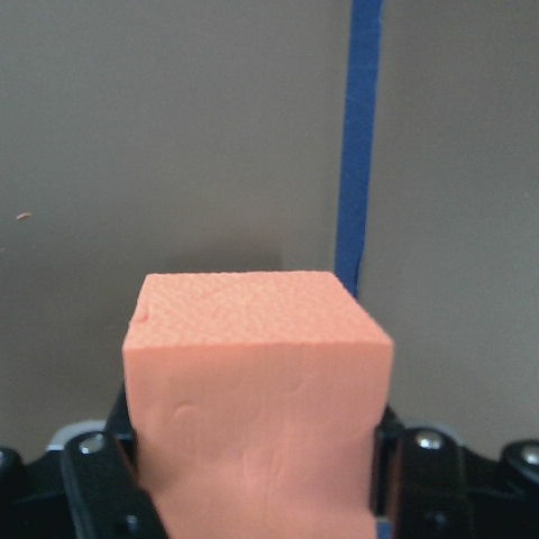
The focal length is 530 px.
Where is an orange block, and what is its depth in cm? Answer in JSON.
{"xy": [258, 370], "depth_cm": 11.3}
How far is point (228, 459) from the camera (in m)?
0.118
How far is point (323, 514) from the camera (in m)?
0.120
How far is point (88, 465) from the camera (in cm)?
10.3
